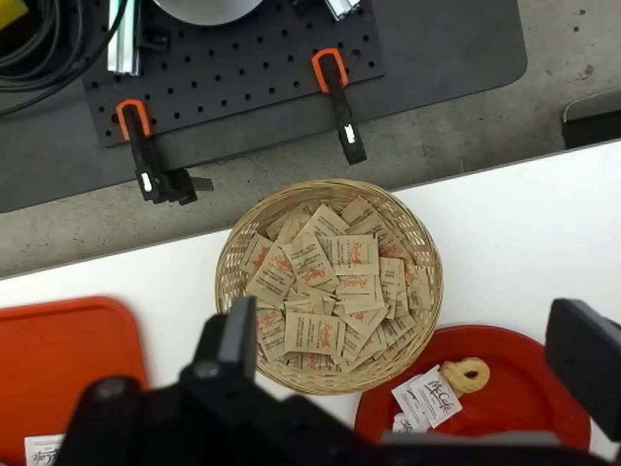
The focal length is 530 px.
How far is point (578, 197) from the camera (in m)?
0.579
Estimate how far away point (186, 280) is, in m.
0.628
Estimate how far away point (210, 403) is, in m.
0.106
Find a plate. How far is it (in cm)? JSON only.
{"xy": [529, 404], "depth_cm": 61.9}
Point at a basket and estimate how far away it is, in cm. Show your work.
Location: (430, 267)
Edge pixels: (272, 195), (393, 377)
Apparent size = √((393 - 272)² + (377 - 195)²) = 219 px
Physical size ≈ 22.2 cm
Distance from the camera = focal length × physical size / apparent size = 530 × 22.2 / 219 = 53.7 cm
